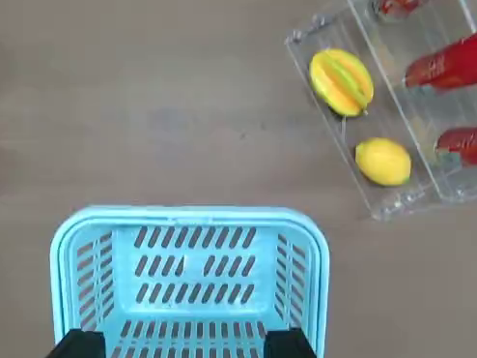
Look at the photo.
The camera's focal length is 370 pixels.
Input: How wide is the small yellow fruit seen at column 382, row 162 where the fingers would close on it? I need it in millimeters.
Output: roughly 79 mm
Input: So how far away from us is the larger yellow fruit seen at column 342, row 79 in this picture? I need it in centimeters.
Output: roughly 51.3 cm
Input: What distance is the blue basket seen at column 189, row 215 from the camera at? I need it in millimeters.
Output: roughly 427 mm
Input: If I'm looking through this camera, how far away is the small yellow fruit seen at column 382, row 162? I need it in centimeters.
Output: roughly 54.0 cm
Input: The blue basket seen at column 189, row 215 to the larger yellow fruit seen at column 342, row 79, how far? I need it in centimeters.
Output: roughly 29.1 cm
